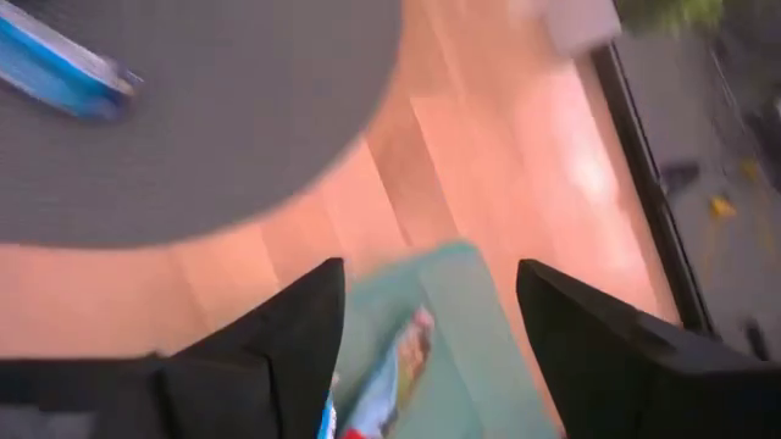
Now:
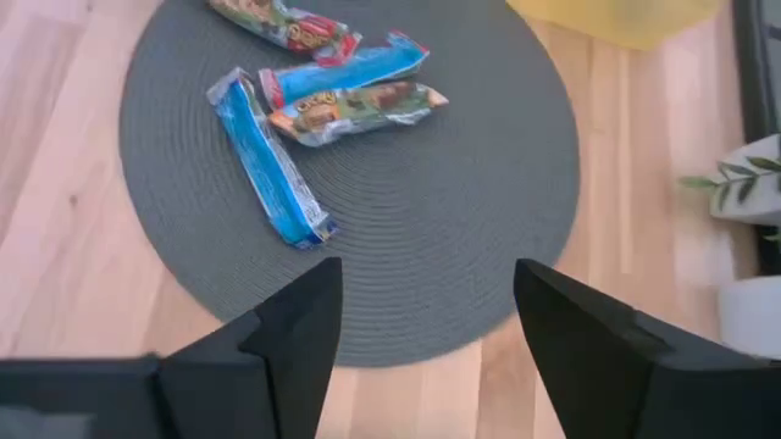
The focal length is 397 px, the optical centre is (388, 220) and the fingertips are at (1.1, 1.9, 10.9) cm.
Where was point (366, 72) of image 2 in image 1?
out of view
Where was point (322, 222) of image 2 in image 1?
[109, 69]
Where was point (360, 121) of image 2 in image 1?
out of view
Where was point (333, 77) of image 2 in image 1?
out of view
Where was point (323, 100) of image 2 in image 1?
out of view
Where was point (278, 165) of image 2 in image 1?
out of view
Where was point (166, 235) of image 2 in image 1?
out of view
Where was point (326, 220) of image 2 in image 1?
[113, 66]
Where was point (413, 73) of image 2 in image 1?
out of view
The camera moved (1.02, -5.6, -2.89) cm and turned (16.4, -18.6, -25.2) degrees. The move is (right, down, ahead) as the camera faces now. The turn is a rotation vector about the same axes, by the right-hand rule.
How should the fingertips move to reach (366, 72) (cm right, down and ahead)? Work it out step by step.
Same point in image 1: out of view, so can't triangulate
Depth ≈ 30.6 cm
Right of the camera = (x − centre x) × depth / focal length = (366 − 388) × 30.6 / 397 = -1.7 cm
Down from the camera = (y − centre y) × depth / focal length = (72 − 220) × 30.6 / 397 = -11.4 cm
Offset = (right, down, depth) − fingertips = (-1.7, -11.4, 30.6) − (1.1, 1.9, 10.9) = (-2.8, -13.3, 19.7) cm
Between the fingers? no
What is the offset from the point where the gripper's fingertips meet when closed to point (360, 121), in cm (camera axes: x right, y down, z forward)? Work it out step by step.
Same point in image 1: out of view, so can't triangulate
Depth ≈ 29.2 cm
Right of the camera = (x − centre x) × depth / focal length = (360 − 388) × 29.2 / 397 = -2.1 cm
Down from the camera = (y − centre y) × depth / focal length = (121 − 220) × 29.2 / 397 = -7.3 cm
Offset = (right, down, depth) − fingertips = (-2.1, -7.3, 29.2) − (1.1, 1.9, 10.9) = (-3.2, -9.2, 18.3) cm
Between the fingers? no
